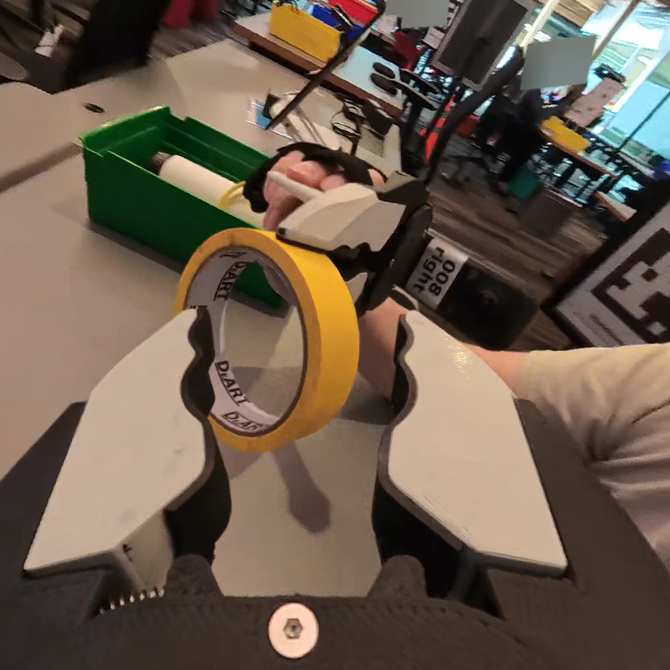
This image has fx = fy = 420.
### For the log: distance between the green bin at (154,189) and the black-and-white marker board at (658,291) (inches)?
around 32.4in

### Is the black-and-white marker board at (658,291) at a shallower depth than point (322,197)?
nope

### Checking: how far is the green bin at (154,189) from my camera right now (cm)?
around 45.6cm

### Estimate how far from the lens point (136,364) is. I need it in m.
around 0.096m

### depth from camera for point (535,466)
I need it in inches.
around 3.1in

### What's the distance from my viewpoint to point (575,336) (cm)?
around 87.9cm

